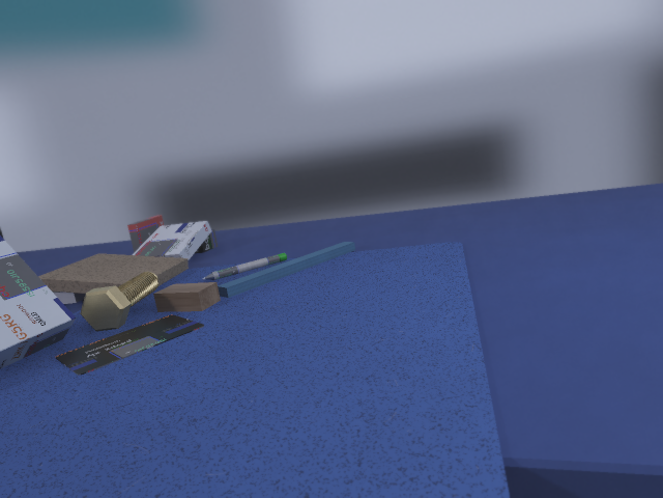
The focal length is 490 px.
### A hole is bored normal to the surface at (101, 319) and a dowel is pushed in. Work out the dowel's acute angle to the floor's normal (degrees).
90 deg.

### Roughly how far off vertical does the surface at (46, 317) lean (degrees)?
40 deg.

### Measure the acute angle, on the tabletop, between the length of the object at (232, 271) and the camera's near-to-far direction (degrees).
59 deg.

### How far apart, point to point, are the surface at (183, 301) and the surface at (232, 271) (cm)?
10.4 cm.

